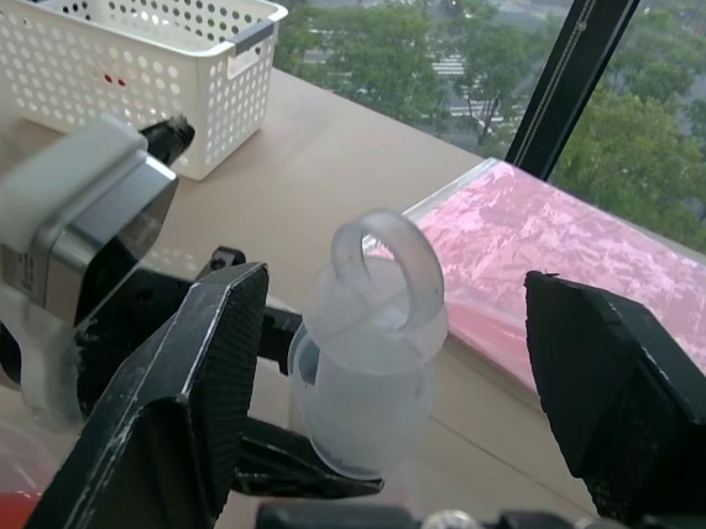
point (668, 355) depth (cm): 6.9
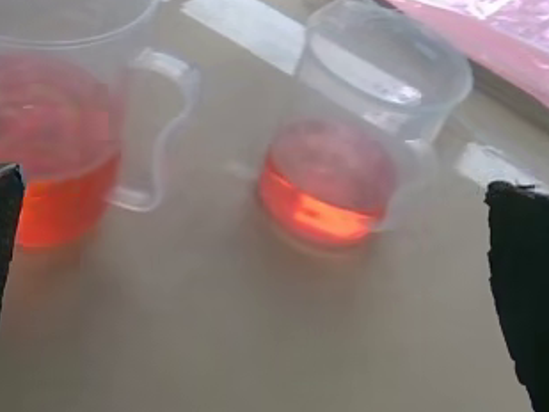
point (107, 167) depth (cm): 27.1
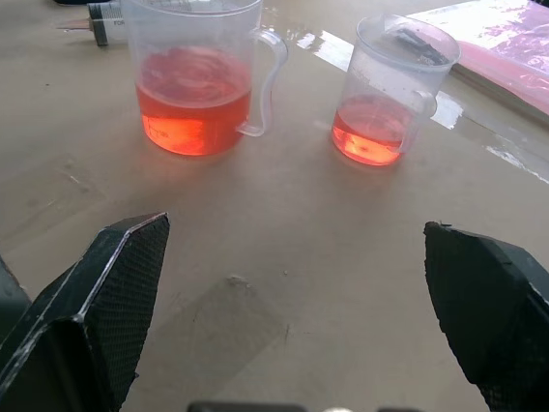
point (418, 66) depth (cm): 24.3
